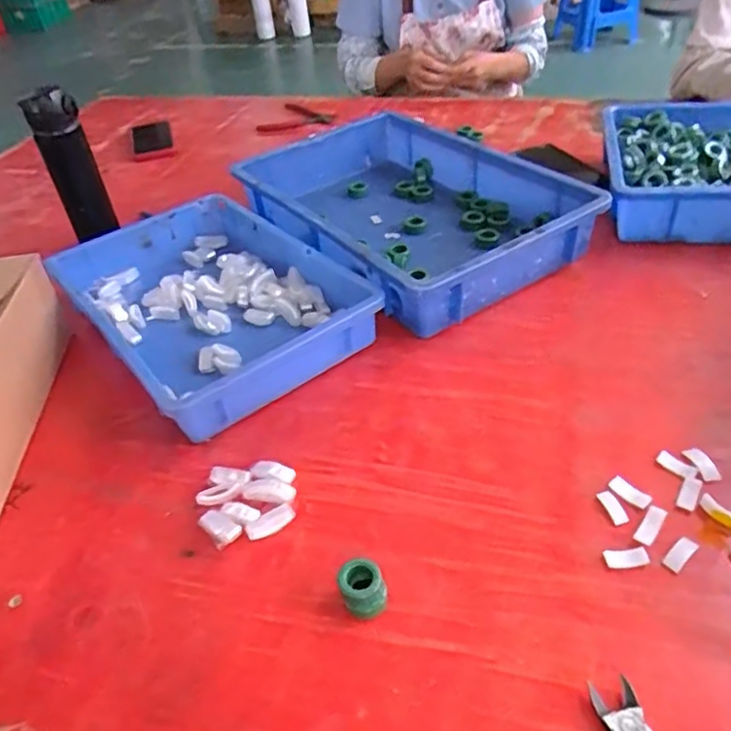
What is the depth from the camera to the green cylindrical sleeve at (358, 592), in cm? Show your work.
Edge pixels: (351, 558), (374, 617)
Physical size across the view ≈ 4.4 cm
Apparent size = √((374 - 351)² + (617 - 558)²) = 63 px
Focal length ≈ 630 px
Distance from the camera = focal length · physical size / apparent size = 630 · 4.4 / 63 = 44.0 cm
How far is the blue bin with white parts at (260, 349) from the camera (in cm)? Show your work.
Edge pixels: (159, 410), (374, 285)
Physical size across the view ≈ 28.4 cm
Apparent size = √((374 - 159)² + (410 - 285)²) = 249 px
Distance from the camera = focal length · physical size / apparent size = 630 · 28.4 / 249 = 71.9 cm
